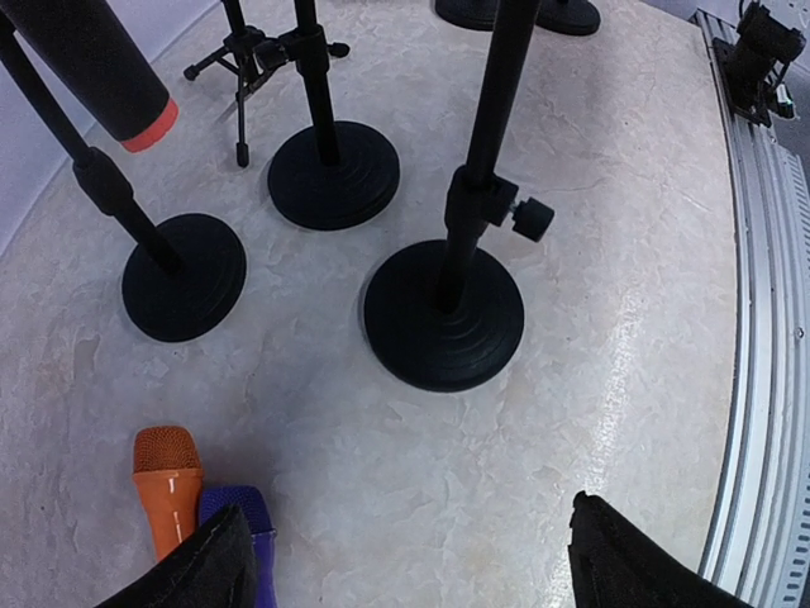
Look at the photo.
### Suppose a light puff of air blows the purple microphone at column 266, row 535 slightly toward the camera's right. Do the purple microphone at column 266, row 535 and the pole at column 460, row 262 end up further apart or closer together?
closer together

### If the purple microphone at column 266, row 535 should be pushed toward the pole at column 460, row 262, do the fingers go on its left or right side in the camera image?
left

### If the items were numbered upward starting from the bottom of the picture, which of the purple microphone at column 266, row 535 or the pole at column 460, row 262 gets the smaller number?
the purple microphone

